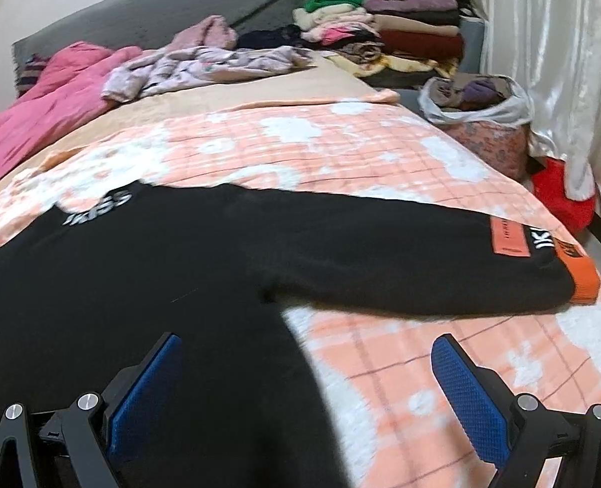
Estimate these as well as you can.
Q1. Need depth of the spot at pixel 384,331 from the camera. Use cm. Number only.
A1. 19.7

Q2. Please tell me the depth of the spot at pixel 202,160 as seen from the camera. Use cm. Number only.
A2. 40.9

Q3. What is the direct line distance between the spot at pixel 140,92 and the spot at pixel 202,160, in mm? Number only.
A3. 708

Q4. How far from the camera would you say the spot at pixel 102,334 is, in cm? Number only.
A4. 18.7

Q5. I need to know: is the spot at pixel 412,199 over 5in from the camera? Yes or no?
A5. Yes

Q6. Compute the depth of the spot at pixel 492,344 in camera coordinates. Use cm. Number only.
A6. 18.3

